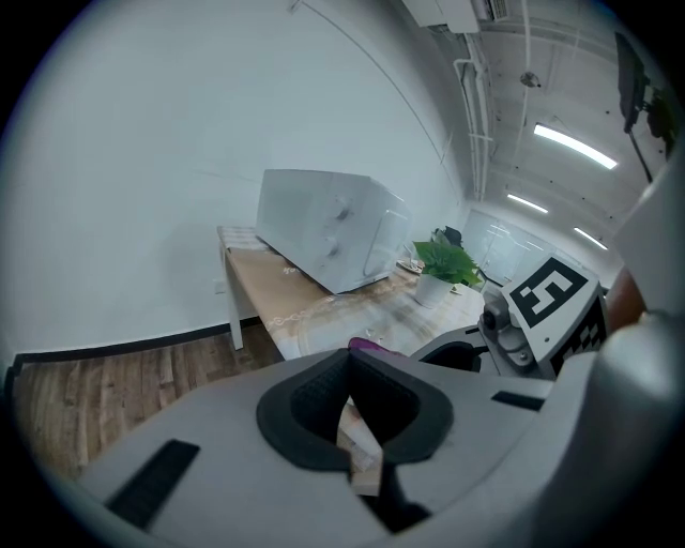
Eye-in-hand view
In this picture, how far from the camera is the surface at 458,215, in mm?
3975 millimetres

Give me the range from the camera to the surface at 243,321. Report lengths in mm.
1002 millimetres

Need to know the nearer one: the surface at 385,341 or the surface at 252,249.
the surface at 385,341

At what distance from the camera does the surface at 468,237 appear, in mm?
4339 millimetres

At what distance from the camera does the surface at 440,321 appear, in mm?
383 millimetres

